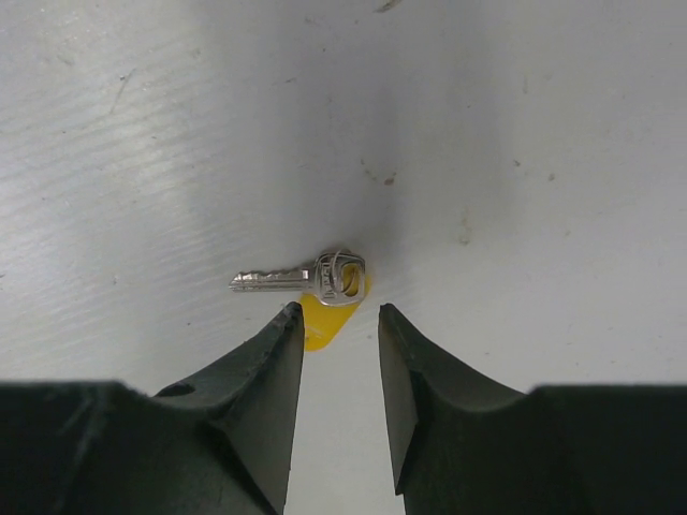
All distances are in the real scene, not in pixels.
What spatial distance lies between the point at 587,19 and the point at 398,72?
0.061m

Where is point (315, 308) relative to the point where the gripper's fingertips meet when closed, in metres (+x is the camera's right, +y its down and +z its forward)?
(-0.011, 0.002, 0.025)

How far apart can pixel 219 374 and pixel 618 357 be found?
226 millimetres

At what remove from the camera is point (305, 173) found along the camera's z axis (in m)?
0.144

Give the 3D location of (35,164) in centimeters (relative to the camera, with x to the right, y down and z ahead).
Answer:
(-9.7, -3.0, 13.0)

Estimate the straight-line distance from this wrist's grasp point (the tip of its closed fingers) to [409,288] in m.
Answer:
0.041

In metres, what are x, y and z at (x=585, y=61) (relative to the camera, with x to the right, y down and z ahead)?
(0.079, -0.066, 0.136)

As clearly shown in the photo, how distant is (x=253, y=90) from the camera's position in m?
0.127

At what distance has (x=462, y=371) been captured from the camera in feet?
0.281

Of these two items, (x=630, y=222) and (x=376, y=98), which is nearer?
(x=376, y=98)

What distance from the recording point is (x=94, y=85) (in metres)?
0.121

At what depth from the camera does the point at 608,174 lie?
0.161 meters

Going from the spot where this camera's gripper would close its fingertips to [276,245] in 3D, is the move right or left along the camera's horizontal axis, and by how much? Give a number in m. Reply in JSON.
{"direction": "left", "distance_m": 0.024}

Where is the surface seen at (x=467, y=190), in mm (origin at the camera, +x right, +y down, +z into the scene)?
(46, -26, 156)

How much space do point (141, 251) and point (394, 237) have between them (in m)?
0.094

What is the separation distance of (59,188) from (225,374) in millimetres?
100

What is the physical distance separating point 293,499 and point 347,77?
0.244 meters

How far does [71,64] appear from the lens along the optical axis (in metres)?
0.117

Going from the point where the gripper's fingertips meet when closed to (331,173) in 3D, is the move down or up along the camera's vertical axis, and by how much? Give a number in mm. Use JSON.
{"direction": "up", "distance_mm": 48}

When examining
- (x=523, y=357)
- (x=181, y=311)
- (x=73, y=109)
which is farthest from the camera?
(x=523, y=357)

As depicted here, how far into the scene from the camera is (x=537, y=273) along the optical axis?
0.601 feet

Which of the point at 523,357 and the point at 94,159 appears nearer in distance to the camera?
the point at 94,159

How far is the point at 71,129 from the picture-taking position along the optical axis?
12.6 centimetres

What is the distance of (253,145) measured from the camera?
136mm

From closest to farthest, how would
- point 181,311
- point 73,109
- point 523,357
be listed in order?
point 73,109 → point 181,311 → point 523,357

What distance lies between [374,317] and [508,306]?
63mm

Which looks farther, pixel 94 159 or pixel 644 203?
pixel 644 203
